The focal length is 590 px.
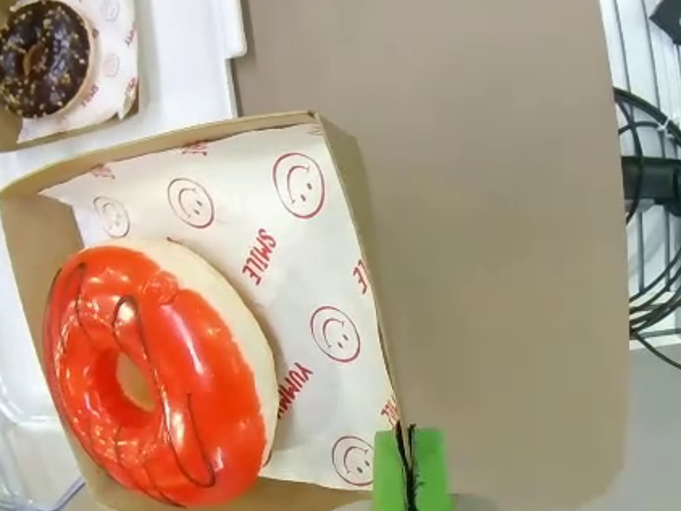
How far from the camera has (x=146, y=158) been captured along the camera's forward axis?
0.613ft

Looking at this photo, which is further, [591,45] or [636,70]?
[636,70]

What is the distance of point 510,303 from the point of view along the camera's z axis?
0.41 meters

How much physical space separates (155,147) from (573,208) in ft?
1.01

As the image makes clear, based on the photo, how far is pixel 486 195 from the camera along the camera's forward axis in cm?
39.8

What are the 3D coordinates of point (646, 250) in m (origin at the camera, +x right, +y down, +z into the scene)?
(0.287, -0.008, 0.500)

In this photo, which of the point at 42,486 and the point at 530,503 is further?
the point at 530,503

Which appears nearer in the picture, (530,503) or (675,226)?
(530,503)

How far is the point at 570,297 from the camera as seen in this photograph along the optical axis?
406mm

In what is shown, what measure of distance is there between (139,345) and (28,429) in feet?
1.35

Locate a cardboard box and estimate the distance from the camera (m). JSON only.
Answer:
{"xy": [312, 249], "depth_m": 0.175}

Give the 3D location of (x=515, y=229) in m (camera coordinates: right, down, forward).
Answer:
(0.123, -0.019, 0.401)

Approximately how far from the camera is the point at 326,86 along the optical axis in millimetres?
396

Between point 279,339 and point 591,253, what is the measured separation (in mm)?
291

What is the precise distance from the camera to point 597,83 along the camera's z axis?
0.37 metres

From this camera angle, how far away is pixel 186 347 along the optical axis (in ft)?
0.53

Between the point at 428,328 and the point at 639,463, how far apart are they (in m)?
0.86

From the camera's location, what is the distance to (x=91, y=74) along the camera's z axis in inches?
15.88
